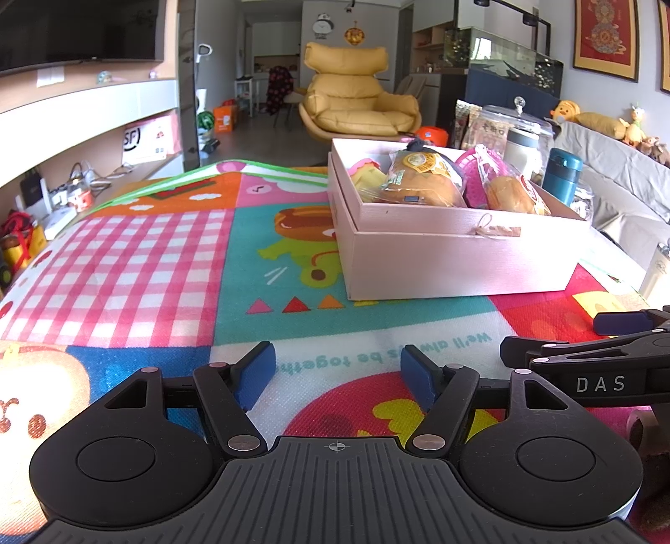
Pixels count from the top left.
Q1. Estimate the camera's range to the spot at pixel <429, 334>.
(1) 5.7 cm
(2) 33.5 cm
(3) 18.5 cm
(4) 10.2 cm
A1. (3) 18.5 cm

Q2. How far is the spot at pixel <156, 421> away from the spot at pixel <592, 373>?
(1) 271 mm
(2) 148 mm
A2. (2) 148 mm

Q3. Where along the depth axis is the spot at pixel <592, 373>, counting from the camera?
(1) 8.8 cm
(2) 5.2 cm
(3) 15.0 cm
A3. (1) 8.8 cm

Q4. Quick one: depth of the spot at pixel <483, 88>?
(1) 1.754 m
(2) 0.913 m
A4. (1) 1.754 m

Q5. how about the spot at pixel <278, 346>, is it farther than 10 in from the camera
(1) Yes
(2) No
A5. (2) No

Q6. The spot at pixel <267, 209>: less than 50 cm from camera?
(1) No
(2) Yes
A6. (2) Yes

